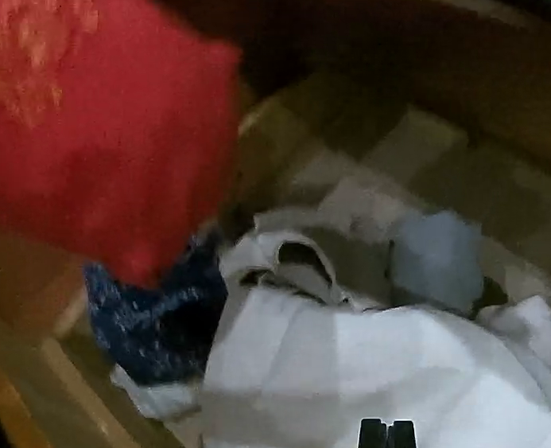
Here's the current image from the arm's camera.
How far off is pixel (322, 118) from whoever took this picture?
roughly 35.0 cm
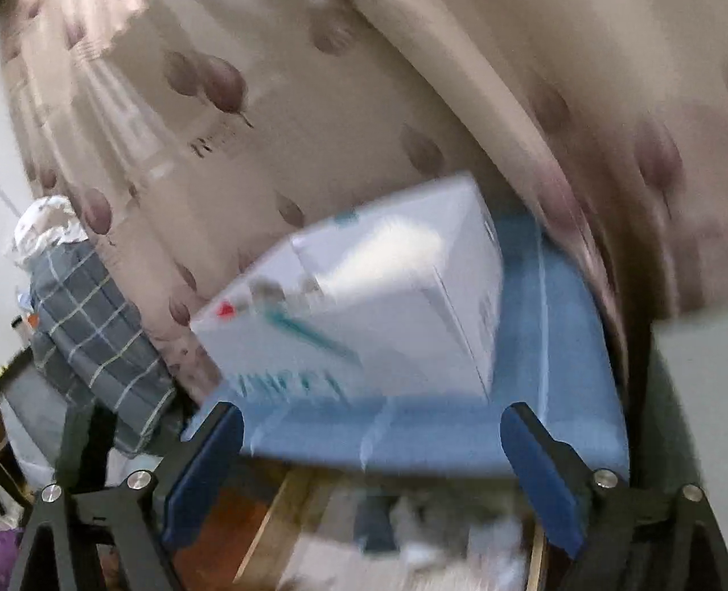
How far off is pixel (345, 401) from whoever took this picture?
roughly 31.4 cm
